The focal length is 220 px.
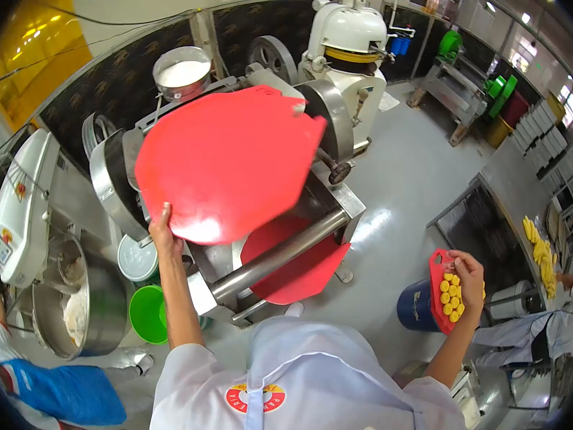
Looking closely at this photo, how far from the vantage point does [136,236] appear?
64.7 centimetres

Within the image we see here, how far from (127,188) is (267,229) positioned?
0.69m

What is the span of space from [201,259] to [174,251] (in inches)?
26.37

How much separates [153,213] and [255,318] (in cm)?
114.7

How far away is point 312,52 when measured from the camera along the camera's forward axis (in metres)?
1.05

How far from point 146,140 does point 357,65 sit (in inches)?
49.85

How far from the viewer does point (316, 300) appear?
1.27 metres

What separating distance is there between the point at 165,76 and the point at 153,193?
616 millimetres

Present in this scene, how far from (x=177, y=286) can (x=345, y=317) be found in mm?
963

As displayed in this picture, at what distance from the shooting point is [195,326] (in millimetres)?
392

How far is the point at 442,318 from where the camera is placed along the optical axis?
2.656ft

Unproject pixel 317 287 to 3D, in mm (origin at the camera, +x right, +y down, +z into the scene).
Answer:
(138, 323, 935)

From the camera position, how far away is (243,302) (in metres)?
0.99

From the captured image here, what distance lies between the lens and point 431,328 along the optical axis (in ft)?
3.38

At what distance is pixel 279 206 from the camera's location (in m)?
0.49

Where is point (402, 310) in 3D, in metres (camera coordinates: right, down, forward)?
(0.764, 0.631, 1.207)

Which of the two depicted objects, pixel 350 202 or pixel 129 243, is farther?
pixel 129 243

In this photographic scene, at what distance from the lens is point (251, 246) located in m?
1.07

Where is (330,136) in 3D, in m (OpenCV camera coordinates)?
(0.164, -0.293, 0.781)
